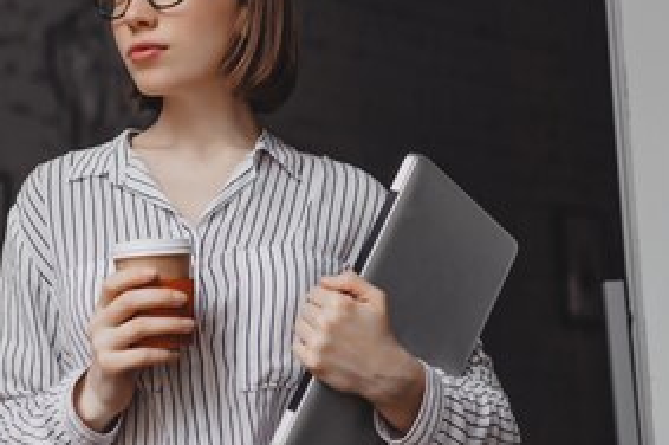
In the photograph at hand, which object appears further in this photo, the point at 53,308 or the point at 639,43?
the point at 639,43

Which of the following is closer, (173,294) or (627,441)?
(173,294)

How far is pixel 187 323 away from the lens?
1061mm

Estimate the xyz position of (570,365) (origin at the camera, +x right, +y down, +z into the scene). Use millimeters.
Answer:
(1480, 899, 8832)

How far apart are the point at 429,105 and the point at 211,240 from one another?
23.1 ft

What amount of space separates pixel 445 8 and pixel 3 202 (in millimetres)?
3440

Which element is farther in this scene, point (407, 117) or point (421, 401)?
point (407, 117)

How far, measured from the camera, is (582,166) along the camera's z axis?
30.2ft

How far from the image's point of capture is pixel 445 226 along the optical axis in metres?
1.22

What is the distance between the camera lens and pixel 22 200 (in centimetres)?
128

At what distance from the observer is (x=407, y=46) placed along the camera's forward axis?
26.5 ft

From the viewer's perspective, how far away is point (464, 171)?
8314 mm

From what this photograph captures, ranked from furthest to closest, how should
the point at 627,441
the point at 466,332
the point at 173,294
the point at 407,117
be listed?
the point at 407,117 → the point at 627,441 → the point at 466,332 → the point at 173,294

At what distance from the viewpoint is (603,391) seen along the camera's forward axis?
909cm

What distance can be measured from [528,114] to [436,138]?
952mm

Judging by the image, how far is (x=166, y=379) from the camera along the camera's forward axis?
3.78ft

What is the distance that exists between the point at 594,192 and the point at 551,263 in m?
0.69

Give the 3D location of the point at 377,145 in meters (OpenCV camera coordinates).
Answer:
(0.24, -0.43, 7.78)

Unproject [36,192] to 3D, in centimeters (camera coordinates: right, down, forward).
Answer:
(-28, -3, 127)

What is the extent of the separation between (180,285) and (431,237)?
246mm

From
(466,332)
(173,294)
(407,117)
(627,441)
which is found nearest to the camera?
(173,294)

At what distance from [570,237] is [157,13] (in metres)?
7.91

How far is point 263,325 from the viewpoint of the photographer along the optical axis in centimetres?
116
